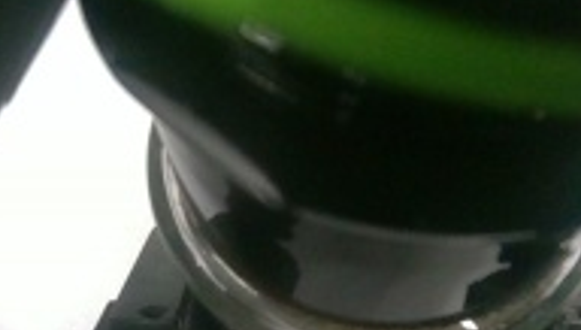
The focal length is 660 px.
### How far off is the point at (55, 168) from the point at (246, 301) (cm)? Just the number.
11.2

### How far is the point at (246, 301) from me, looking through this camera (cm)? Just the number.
5.0

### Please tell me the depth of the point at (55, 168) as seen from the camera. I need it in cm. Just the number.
15.0

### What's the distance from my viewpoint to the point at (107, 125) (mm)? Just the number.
156

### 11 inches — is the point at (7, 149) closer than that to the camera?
yep

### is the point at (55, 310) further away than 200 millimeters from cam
nope

